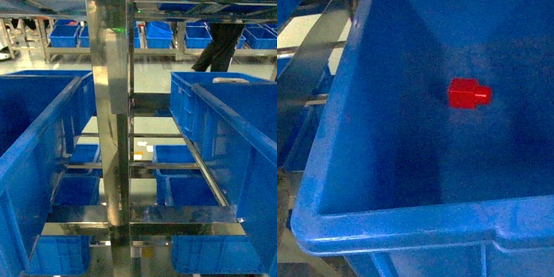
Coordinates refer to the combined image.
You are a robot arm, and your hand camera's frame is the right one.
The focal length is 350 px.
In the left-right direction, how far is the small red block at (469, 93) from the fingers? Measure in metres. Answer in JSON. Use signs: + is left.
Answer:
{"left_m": -0.081}
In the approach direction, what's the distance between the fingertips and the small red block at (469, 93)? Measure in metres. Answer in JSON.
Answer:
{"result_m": 0.359}
